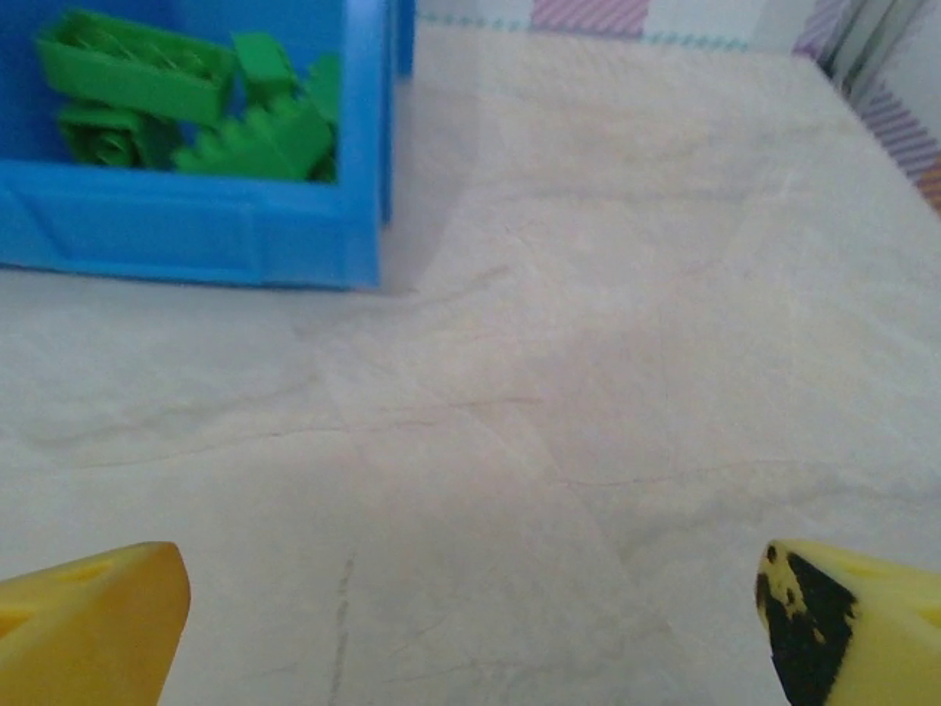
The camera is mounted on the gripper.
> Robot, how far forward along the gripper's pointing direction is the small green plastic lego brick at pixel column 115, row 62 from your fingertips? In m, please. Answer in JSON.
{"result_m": 0.176}
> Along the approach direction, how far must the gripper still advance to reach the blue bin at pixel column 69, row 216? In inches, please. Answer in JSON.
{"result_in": 4.5}
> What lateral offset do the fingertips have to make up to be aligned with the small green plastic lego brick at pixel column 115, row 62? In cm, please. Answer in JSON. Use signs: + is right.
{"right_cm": -13.5}
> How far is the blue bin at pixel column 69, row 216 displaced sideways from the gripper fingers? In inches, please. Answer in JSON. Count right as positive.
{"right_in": -5.0}
